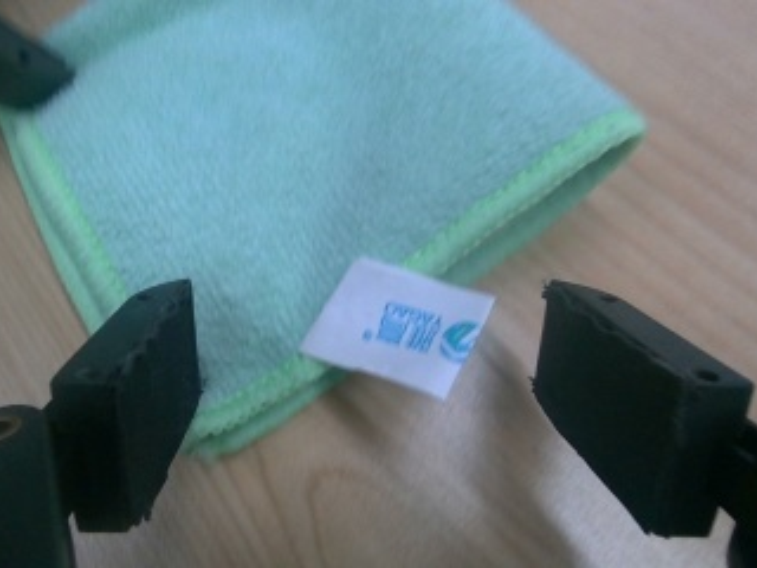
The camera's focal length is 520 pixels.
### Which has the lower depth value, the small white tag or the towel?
the small white tag

